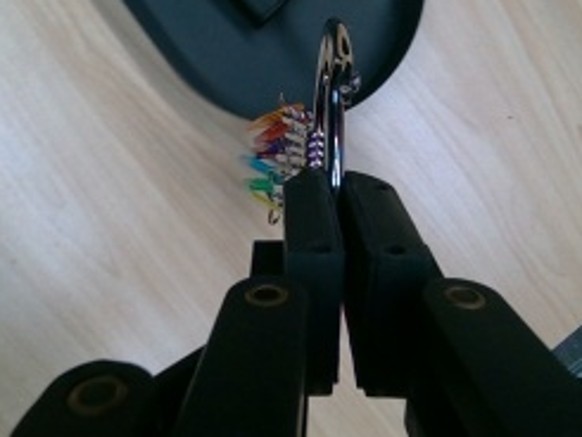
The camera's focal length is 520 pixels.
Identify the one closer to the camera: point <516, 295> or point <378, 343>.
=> That would be point <378, 343>.
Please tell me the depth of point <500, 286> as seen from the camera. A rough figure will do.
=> Close to 0.35m.
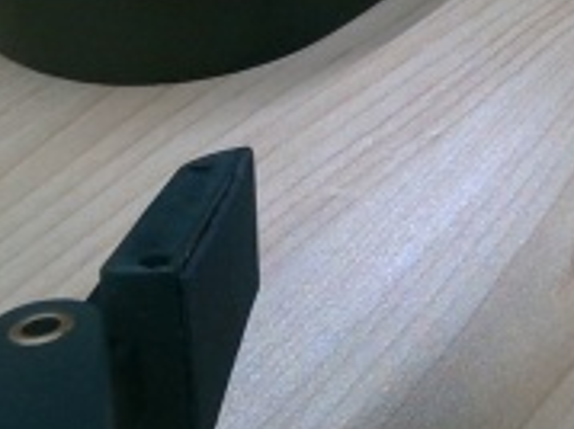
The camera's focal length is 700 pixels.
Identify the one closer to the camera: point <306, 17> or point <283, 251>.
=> That would be point <283, 251>.
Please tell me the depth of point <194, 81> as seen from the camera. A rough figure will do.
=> Close to 0.19m.
